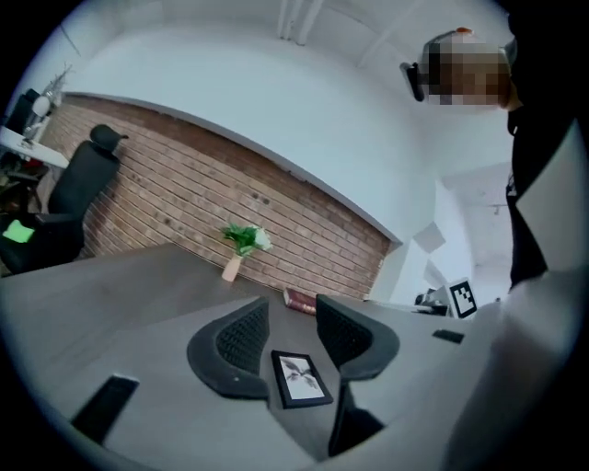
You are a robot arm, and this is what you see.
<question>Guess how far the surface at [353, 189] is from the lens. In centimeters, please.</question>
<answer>roughly 79.6 cm</answer>
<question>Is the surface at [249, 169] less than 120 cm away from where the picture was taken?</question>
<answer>yes</answer>
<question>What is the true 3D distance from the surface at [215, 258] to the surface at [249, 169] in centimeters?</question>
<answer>roughly 54.0 cm</answer>
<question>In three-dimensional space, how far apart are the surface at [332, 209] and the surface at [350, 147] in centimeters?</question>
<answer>roughly 43.1 cm</answer>
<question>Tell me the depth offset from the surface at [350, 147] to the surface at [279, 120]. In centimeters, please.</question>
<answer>roughly -13.1 cm</answer>
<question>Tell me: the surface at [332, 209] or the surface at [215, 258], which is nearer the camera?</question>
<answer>the surface at [215, 258]</answer>
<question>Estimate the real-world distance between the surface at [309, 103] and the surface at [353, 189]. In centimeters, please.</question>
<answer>roughly 64.8 cm</answer>
